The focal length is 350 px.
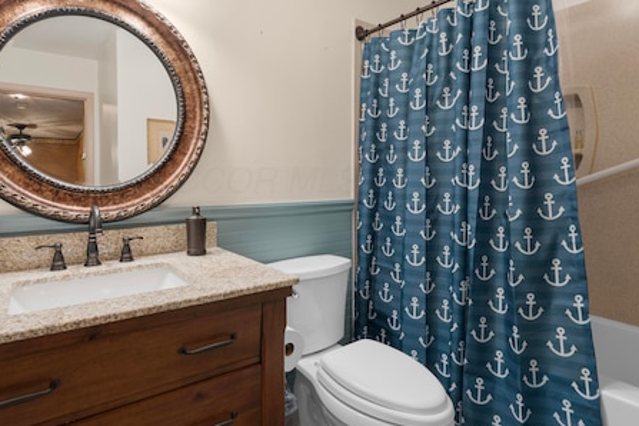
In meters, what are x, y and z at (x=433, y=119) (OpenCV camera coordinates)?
(0.53, -0.46, 1.73)

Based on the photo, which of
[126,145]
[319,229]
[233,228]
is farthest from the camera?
[319,229]

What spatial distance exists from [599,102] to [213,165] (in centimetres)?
206

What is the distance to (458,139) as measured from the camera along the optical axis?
161 cm

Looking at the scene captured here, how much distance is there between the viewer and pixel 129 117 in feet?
4.10

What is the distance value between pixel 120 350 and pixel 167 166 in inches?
30.9

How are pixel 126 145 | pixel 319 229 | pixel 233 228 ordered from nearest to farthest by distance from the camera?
1. pixel 126 145
2. pixel 233 228
3. pixel 319 229

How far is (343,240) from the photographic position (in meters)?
2.10

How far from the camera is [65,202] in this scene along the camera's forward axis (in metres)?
1.12

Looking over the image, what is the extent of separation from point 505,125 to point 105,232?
163 cm

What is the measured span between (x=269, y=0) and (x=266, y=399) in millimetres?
1703

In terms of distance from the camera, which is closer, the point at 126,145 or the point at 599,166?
the point at 126,145

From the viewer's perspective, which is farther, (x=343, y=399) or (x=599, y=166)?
(x=599, y=166)

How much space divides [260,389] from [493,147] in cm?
131

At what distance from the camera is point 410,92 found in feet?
5.89

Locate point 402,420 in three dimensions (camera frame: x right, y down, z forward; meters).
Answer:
(0.24, 0.64, 1.22)

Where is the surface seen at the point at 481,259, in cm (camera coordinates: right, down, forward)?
(66, 18, 163)

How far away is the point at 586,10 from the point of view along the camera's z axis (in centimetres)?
202

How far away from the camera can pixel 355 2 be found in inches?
78.1

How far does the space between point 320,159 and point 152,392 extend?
1386mm

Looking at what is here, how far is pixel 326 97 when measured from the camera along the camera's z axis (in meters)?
1.92

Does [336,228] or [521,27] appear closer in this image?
[521,27]

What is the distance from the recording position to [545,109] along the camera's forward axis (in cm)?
141
